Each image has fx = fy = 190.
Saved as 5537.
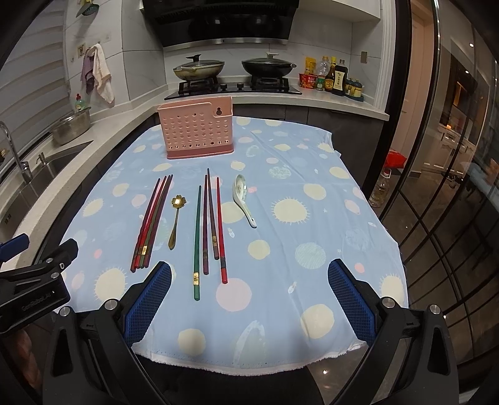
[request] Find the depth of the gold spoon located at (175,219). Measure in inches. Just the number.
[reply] 12.8
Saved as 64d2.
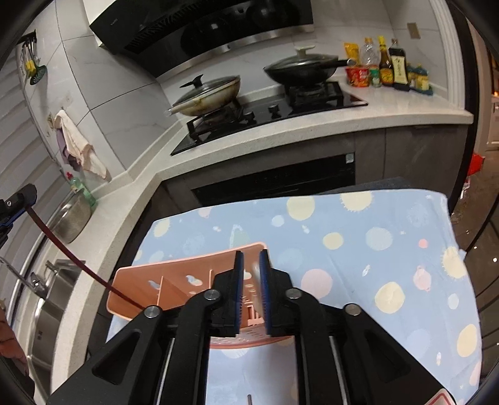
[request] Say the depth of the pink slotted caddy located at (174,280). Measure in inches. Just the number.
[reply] 7.8
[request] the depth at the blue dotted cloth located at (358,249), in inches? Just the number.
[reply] 10.4
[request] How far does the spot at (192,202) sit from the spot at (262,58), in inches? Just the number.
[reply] 32.4
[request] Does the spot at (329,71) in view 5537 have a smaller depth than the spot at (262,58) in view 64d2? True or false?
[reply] False
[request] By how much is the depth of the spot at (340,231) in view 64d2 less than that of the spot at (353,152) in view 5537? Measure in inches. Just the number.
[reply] 29.0
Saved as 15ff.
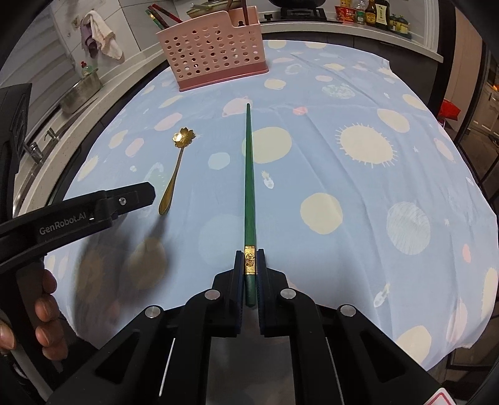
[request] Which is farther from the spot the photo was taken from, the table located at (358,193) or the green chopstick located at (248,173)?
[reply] green chopstick
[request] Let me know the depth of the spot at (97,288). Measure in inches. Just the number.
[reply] 5.4
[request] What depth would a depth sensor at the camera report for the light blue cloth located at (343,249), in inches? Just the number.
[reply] 4.8
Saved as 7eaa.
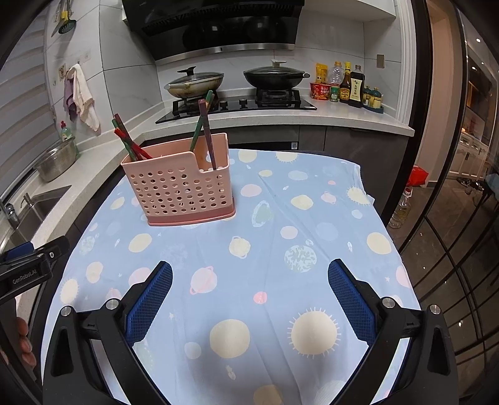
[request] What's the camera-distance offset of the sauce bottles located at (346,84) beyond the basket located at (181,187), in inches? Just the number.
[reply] 22.3
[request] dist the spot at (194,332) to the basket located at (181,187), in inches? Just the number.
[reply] 8.8
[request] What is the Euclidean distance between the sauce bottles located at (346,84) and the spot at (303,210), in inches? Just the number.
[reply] 40.1
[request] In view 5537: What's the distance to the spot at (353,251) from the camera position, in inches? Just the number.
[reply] 11.0
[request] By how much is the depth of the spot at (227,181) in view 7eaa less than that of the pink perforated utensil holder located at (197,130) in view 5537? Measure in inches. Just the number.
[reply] 4.6
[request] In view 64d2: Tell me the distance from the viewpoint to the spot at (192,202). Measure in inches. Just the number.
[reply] 29.2
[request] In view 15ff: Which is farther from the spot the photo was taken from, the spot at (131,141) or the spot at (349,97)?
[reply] spot at (131,141)
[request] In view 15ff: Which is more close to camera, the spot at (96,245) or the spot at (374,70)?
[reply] spot at (96,245)
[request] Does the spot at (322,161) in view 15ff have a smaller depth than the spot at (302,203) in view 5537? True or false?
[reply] True
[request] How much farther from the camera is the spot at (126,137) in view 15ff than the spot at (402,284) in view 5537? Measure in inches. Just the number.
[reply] 1.6
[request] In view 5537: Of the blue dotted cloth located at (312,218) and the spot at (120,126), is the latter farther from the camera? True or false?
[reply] True
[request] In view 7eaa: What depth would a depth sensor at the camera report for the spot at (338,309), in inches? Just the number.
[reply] 8.6
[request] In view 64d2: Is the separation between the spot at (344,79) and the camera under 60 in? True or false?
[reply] True
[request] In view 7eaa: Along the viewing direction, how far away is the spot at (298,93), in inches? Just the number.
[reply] 32.2
